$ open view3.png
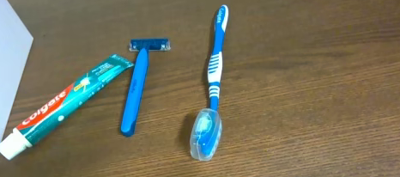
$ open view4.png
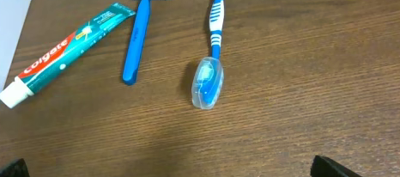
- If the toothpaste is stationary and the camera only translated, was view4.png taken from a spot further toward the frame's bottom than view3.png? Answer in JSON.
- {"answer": "yes"}
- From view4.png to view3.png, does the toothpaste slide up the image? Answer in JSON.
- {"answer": "no"}
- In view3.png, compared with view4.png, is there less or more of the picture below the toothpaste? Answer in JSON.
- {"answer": "less"}
